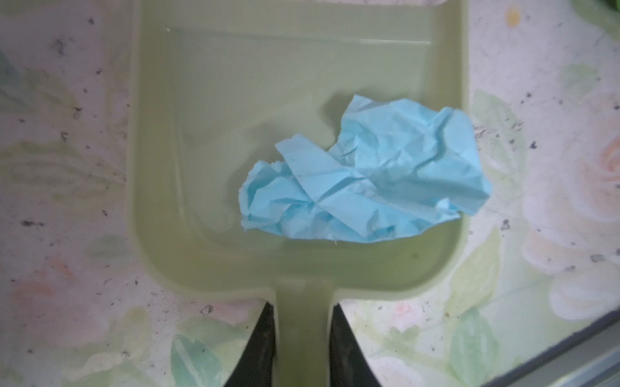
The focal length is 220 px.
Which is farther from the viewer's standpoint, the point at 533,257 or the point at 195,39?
the point at 533,257

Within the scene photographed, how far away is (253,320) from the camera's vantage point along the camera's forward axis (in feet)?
0.374

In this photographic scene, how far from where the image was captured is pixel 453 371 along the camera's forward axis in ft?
0.415

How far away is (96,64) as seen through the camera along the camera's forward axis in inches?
3.71

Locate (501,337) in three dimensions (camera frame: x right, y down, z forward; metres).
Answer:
(0.115, 0.081, 0.126)

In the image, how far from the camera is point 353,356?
0.212ft

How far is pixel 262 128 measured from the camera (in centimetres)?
9.8

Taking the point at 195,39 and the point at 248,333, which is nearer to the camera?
the point at 195,39

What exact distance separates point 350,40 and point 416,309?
133 millimetres

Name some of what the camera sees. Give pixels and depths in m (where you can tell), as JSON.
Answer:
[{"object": "dustpan", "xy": [201, 168]}, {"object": "tabletop", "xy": [67, 168], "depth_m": 0.099}]

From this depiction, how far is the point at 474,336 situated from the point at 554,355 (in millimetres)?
55

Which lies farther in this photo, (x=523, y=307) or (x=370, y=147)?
(x=523, y=307)

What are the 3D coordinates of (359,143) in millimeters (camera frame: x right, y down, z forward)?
(23, -17, 89)

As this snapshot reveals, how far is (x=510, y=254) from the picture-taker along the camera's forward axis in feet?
0.391

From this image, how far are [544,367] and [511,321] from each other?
0.040m

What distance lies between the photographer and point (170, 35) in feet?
0.305

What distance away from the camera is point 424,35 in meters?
0.101

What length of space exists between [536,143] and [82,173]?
222 mm
